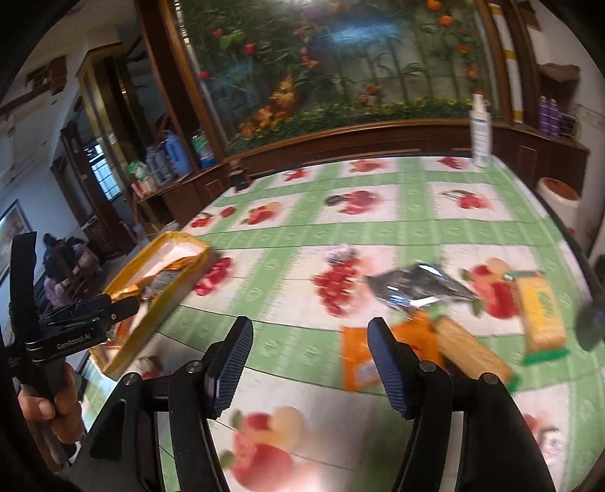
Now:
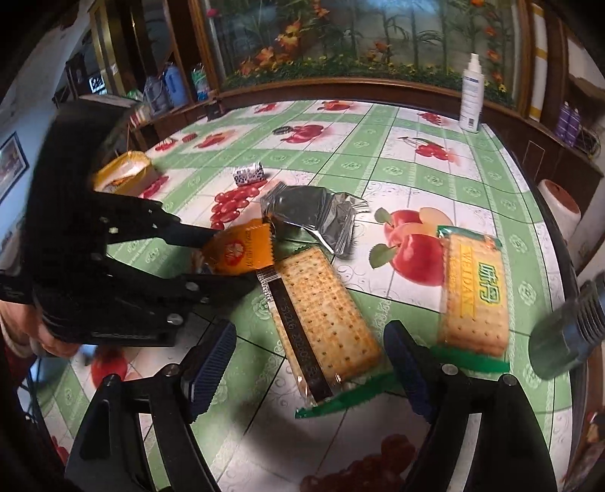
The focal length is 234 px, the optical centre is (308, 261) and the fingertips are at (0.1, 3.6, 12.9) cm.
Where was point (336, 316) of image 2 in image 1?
[481, 359]
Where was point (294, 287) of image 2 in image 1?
[450, 352]
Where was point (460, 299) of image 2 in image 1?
[535, 321]
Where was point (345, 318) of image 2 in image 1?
[486, 358]
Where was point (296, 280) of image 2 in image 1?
[448, 346]
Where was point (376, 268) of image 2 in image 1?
[480, 318]
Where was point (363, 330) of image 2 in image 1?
[497, 361]
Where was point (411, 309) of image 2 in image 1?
[508, 338]
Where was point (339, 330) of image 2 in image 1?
[487, 367]
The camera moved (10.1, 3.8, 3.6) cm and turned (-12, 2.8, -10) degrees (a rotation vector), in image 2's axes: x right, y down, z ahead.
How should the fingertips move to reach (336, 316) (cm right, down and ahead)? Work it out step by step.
Same point in image 1: (481, 359)
Lens distortion: too large to triangulate
Estimated depth ≈ 12.3 cm
Right of the camera = (x − centre x) × depth ÷ focal length = (336 − 308) × 12.3 ÷ 234 = 1.5 cm
Down from the camera = (y − centre y) × depth ÷ focal length = (316 − 261) × 12.3 ÷ 234 = 2.9 cm
From the fingertips = (right, down, depth) − fingertips = (1.5, 2.9, 12.3) − (0.1, 3.6, 12.9) = (1.4, -0.7, -0.6) cm
Would closing now pinch that exact spot? yes
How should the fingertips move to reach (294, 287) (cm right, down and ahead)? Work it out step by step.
Same point in image 1: (450, 352)
Lens distortion: too large to triangulate
Estimated depth ≈ 13.8 cm
Right of the camera = (x − centre x) × depth ÷ focal length = (294 − 308) × 13.8 ÷ 234 = -0.8 cm
Down from the camera = (y − centre y) × depth ÷ focal length = (287 − 261) × 13.8 ÷ 234 = 1.5 cm
From the fingertips = (right, down, depth) − fingertips = (-0.8, 1.5, 13.8) − (0.1, 3.6, 12.9) = (-0.9, -2.1, 0.9) cm
Would closing now pinch that exact spot? maybe
